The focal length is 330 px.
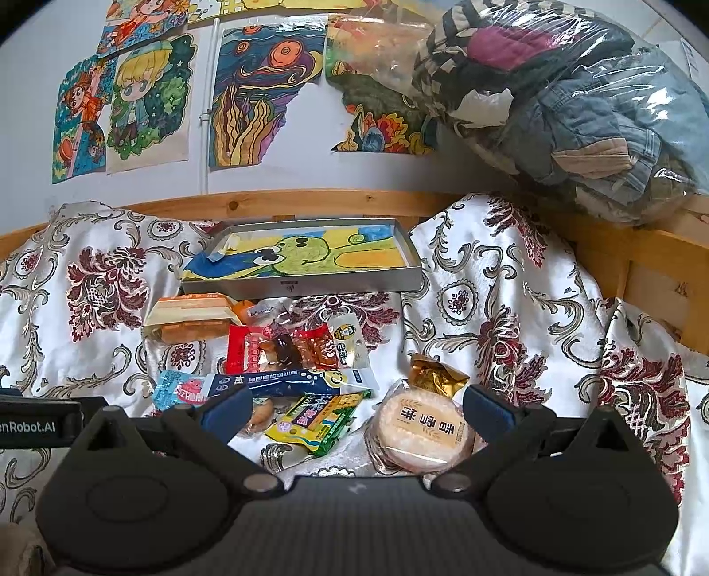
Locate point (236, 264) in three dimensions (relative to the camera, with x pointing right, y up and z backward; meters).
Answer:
(-0.214, 0.076, -0.551)

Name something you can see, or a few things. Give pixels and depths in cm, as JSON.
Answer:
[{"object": "gold wrapper", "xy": [437, 377], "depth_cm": 31.0}, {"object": "round rice cracker pack", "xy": [421, 430], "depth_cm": 23.5}]

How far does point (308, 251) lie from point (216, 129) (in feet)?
1.28

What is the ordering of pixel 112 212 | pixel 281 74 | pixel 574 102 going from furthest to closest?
pixel 281 74, pixel 112 212, pixel 574 102

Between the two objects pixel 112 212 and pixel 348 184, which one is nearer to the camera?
pixel 112 212

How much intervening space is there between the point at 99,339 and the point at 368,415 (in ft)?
1.16

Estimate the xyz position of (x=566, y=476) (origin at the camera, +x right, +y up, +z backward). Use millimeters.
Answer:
(41, -33, -49)

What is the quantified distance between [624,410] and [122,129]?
1.04 metres

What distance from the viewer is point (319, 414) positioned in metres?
0.28

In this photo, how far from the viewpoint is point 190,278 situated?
1.443 feet

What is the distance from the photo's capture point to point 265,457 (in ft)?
0.78

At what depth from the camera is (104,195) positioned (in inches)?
25.04

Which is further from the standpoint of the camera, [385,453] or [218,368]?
[218,368]

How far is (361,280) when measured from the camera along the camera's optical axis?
442mm

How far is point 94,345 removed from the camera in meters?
0.32

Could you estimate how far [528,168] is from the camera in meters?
0.44

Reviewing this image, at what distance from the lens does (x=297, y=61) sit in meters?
0.59

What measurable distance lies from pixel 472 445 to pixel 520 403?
7.0cm
